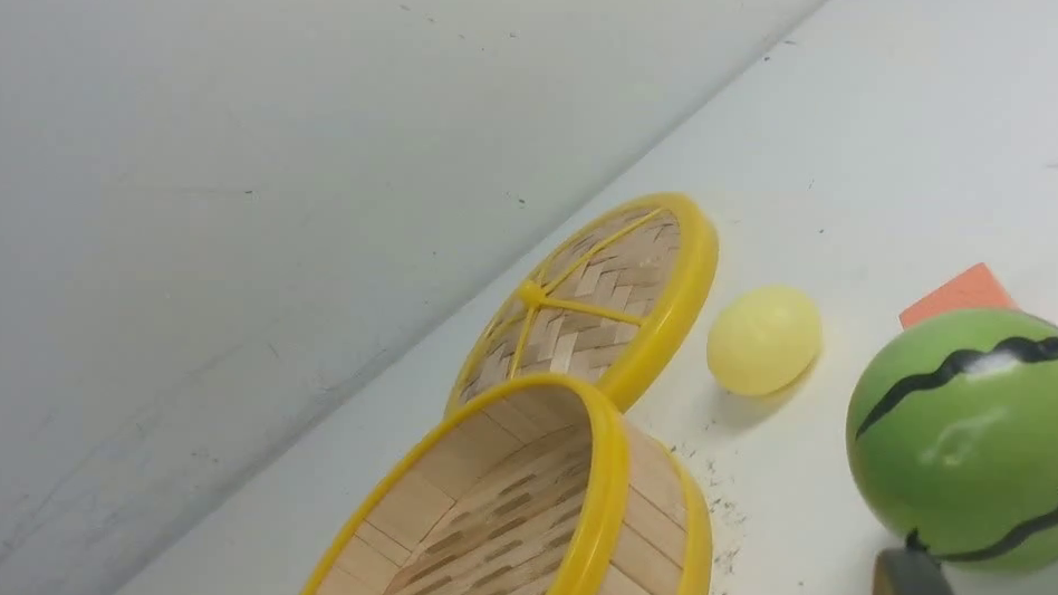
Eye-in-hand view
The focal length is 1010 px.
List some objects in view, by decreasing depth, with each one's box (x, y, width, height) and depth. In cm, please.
1. woven bamboo steamer lid: [448, 193, 270, 219], 57.1 cm
2. yellow ball: [708, 286, 113, 110], 43.3 cm
3. orange block: [900, 263, 117, 66], 34.7 cm

